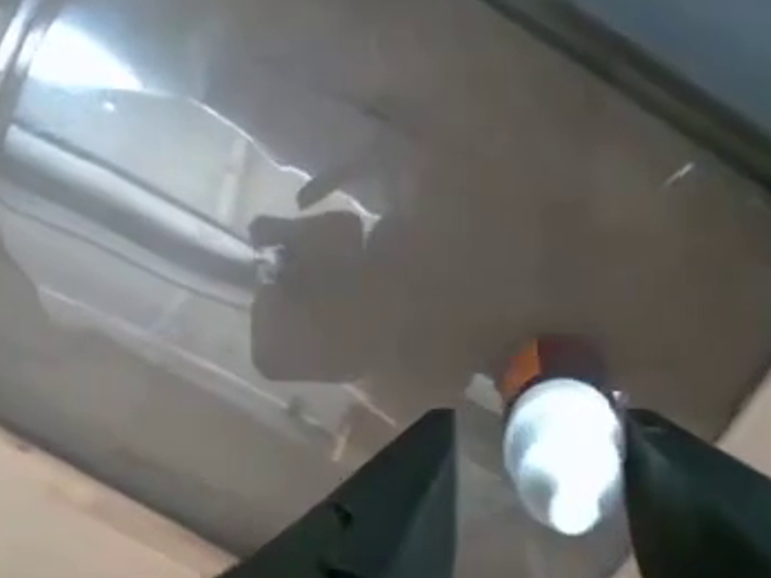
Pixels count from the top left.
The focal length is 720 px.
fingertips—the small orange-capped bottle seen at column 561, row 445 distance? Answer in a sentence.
The separation between the fingertips and the small orange-capped bottle seen at column 561, row 445 measures 9 millimetres.

